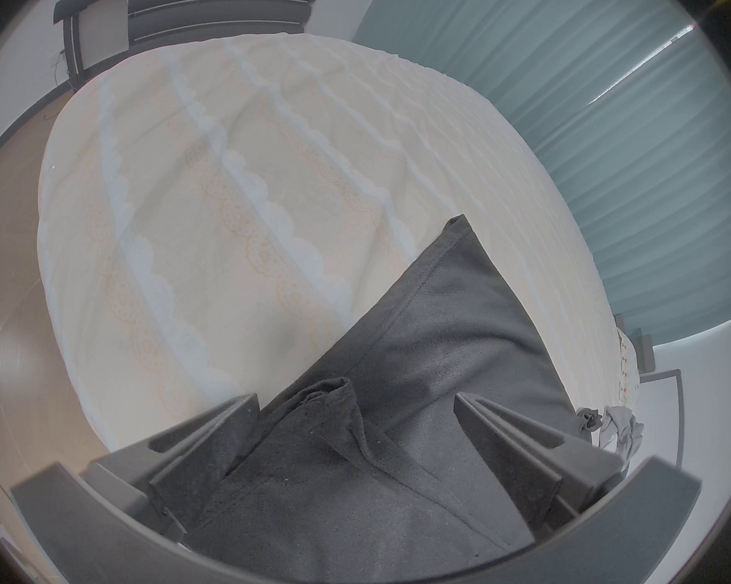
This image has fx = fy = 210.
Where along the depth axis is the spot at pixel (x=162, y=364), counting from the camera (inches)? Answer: About 2.8 inches.
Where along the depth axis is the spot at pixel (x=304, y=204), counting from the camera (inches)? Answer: About 5.1 inches.
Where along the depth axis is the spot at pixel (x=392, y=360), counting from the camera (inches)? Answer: About 4.8 inches.
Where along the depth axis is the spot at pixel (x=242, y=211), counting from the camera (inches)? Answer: About 4.3 inches.
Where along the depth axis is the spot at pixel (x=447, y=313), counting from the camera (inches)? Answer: About 5.9 inches.
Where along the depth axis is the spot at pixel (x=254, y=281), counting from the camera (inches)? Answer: About 4.1 inches.
